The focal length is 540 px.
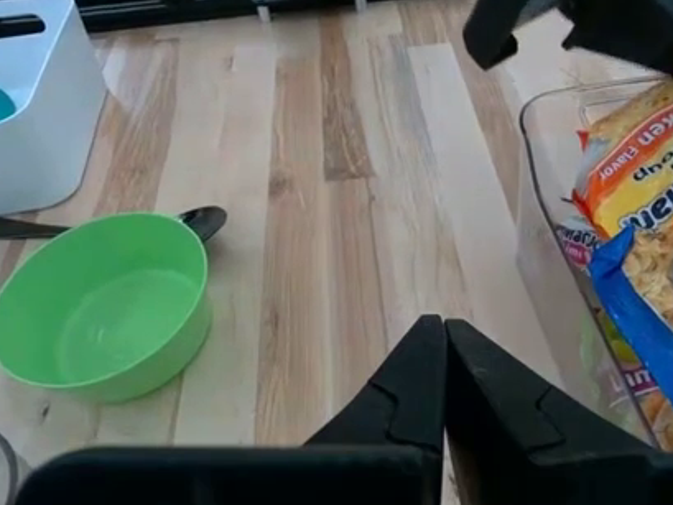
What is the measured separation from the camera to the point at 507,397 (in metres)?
0.068

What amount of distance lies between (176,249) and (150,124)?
18.9 centimetres

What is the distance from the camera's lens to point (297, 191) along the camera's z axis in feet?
1.359

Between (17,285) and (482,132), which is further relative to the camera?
(482,132)

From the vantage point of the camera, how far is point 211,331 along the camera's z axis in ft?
1.125

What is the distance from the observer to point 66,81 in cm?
44.5

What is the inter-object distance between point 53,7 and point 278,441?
0.435 meters

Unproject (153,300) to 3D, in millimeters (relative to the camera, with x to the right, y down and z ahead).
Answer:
(-117, 31, 360)

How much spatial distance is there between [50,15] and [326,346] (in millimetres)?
404

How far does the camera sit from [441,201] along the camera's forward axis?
15.22 inches

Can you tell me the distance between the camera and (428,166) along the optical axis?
413 millimetres

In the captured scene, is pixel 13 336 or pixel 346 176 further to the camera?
pixel 346 176

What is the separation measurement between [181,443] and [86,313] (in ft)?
0.383

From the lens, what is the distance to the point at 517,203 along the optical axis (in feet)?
1.236

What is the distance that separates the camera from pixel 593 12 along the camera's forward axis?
0.238 meters

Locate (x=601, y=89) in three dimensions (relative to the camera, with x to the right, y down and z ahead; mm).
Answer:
(148, -91, 283)

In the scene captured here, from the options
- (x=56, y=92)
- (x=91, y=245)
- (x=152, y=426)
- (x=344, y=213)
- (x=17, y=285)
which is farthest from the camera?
(x=56, y=92)
